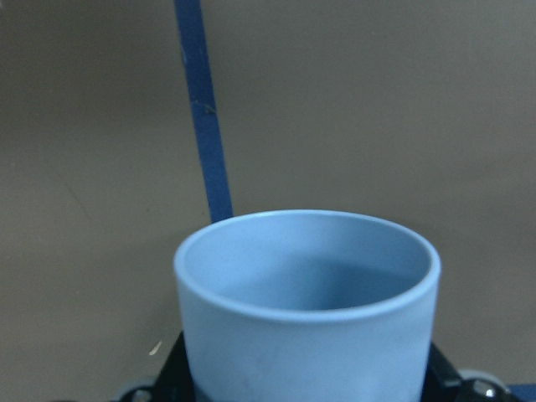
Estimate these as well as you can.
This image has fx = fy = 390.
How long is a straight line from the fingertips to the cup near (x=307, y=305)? Around 0.6 inches
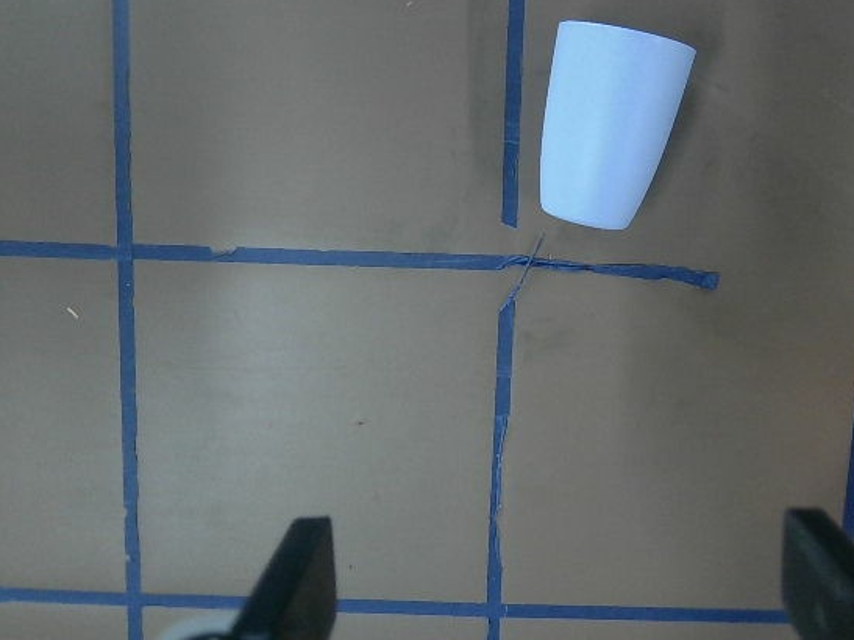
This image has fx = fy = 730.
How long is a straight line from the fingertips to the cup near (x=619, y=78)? Around 11.0 inches
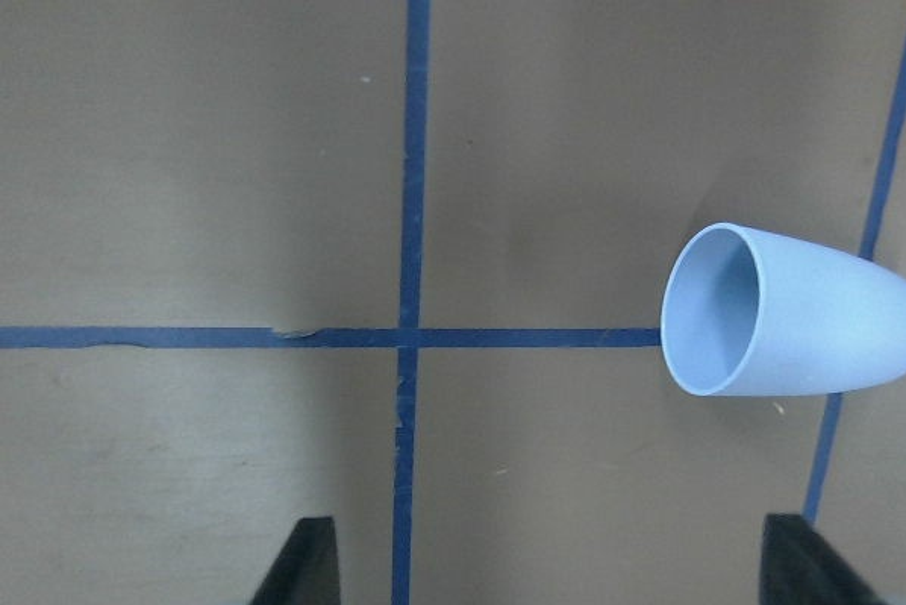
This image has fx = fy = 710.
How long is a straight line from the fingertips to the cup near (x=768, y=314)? Around 6.9 inches
